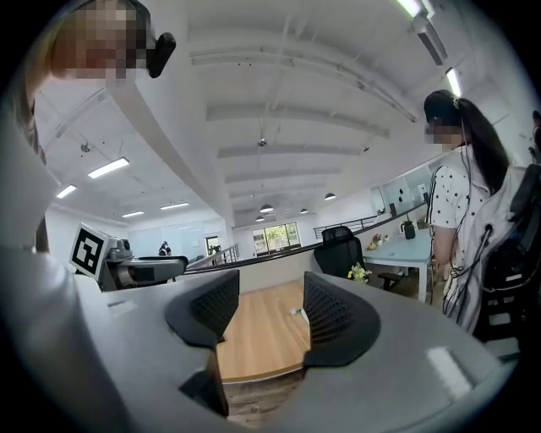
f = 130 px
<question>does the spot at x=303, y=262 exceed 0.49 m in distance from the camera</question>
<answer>yes</answer>
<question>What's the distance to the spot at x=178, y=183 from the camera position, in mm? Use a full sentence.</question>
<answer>In camera coordinates, the spot at x=178, y=183 has a depth of 4220 mm.</answer>
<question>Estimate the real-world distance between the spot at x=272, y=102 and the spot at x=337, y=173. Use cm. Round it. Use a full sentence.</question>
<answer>The actual distance between the spot at x=272, y=102 and the spot at x=337, y=173 is close to 525 cm.</answer>
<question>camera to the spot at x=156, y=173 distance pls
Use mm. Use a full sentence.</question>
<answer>The range from the camera to the spot at x=156, y=173 is 3255 mm.</answer>
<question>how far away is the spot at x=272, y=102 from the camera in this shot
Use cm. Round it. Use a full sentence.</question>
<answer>The spot at x=272, y=102 lies at roughly 214 cm from the camera.</answer>
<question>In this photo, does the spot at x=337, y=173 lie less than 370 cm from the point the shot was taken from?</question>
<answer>no</answer>
